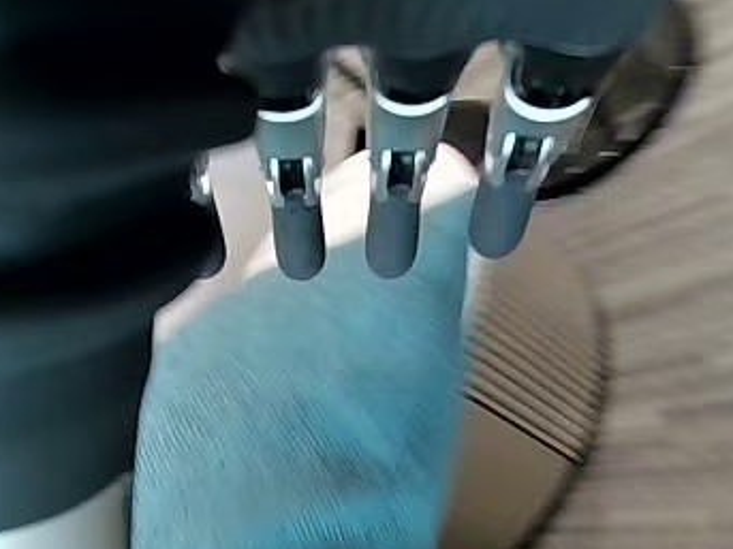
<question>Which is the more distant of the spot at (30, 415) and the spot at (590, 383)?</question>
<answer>The spot at (590, 383).</answer>
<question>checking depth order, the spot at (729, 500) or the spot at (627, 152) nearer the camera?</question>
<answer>The spot at (729, 500).</answer>
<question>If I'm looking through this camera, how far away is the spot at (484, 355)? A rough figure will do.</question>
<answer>About 69 centimeters.</answer>
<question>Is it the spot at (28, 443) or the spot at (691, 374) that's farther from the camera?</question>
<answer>The spot at (691, 374).</answer>
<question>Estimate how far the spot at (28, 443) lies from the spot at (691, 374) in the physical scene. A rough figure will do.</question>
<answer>About 79 centimeters.</answer>
